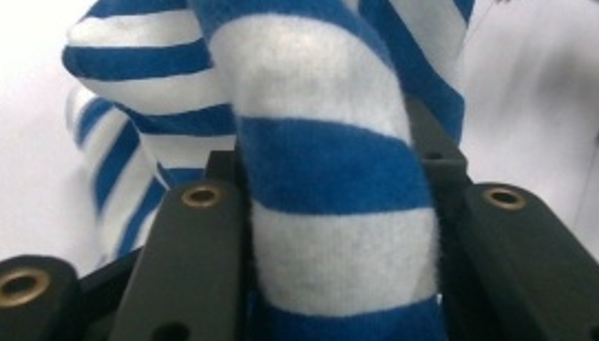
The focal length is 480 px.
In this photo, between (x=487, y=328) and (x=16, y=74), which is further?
(x=16, y=74)

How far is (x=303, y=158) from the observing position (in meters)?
0.07

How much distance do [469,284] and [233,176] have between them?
4.8 cm

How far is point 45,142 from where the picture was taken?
19.0 cm

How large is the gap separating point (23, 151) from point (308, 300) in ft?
0.53

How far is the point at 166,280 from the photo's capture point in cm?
6.3

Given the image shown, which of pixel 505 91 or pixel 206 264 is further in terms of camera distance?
pixel 505 91

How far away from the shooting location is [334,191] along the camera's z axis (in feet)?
0.22

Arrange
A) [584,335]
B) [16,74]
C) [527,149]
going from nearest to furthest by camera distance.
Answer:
1. [584,335]
2. [16,74]
3. [527,149]

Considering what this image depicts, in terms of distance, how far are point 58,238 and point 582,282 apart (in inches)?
6.49

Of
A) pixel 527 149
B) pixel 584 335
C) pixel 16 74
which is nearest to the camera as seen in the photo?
pixel 584 335

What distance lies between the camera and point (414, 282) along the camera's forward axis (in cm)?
7.0

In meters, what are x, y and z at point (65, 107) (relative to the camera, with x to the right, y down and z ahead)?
(-0.097, -0.026, 0.197)

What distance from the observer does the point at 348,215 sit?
6.7cm

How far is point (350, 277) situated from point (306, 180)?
15mm

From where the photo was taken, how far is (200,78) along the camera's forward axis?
11.2 cm

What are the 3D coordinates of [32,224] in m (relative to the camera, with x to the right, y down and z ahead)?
(-0.097, 0.020, 0.171)

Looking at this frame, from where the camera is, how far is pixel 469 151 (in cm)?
24.7

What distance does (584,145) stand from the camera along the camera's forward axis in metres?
0.27

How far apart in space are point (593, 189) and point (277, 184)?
0.25m

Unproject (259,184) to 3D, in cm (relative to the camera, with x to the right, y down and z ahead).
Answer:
(-0.6, 0.2, 7.2)

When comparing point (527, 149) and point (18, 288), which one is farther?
point (527, 149)

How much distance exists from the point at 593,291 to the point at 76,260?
0.16 meters
